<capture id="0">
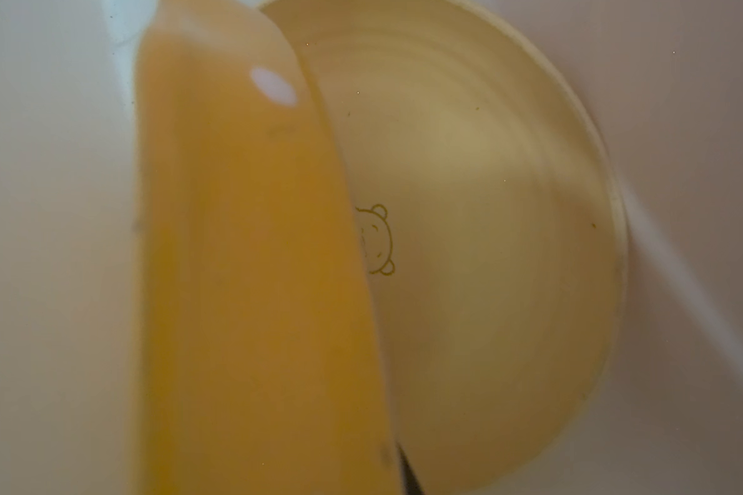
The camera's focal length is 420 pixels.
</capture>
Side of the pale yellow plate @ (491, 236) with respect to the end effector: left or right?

right

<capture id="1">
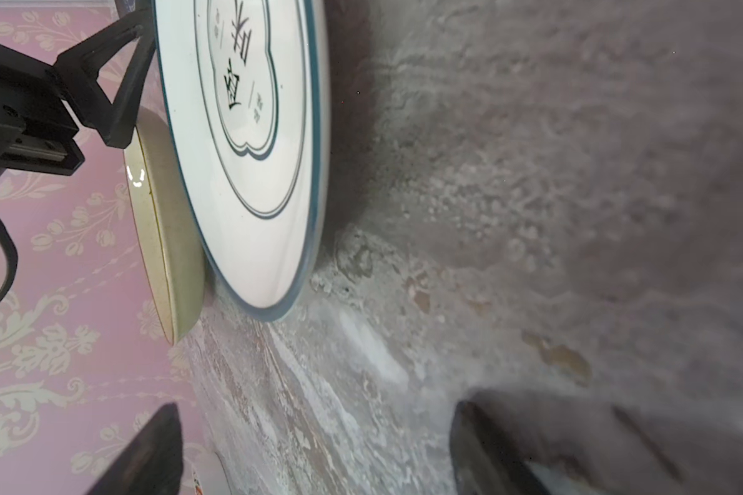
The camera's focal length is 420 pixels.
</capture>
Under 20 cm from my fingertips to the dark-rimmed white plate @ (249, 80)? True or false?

True

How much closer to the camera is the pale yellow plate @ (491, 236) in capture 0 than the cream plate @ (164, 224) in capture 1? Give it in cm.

10.3

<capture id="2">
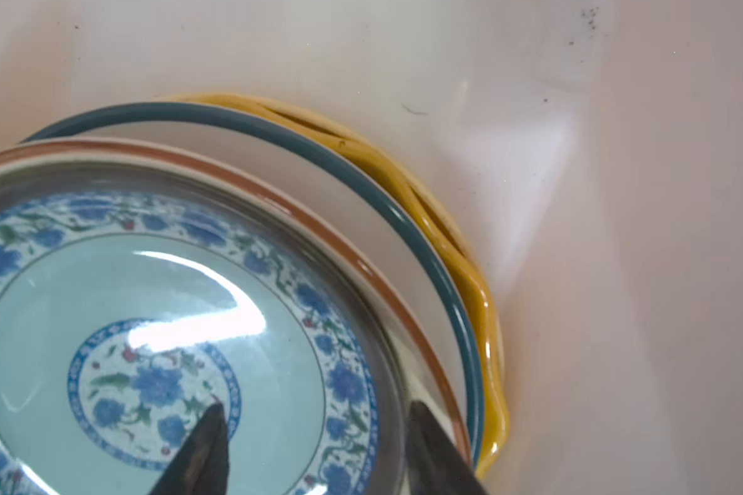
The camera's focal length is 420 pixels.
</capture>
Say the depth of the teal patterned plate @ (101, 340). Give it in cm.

12.6

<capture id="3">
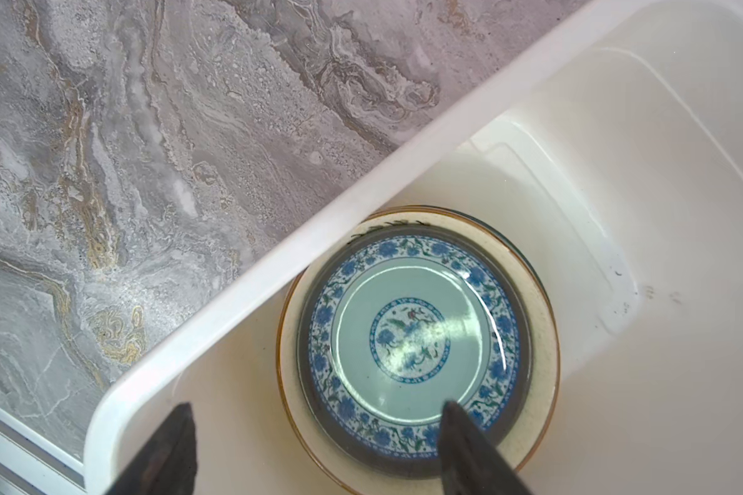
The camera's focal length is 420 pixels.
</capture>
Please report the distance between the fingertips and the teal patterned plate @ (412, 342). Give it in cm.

20.8

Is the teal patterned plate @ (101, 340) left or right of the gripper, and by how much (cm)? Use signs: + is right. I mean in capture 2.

-6.4

